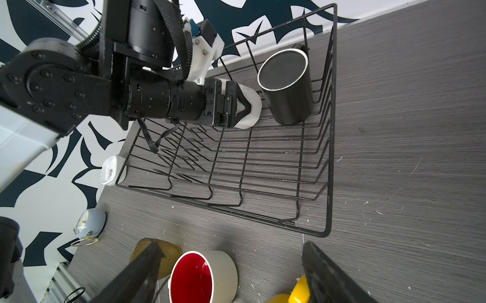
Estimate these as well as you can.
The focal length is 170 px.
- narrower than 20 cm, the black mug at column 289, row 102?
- Yes.
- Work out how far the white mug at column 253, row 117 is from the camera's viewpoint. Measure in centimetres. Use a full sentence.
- The image puts the white mug at column 253, row 117 at a depth of 34.0 cm.
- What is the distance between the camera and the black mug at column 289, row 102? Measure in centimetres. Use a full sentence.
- Relative to the camera, the black mug at column 289, row 102 sits at a depth of 28.0 cm.
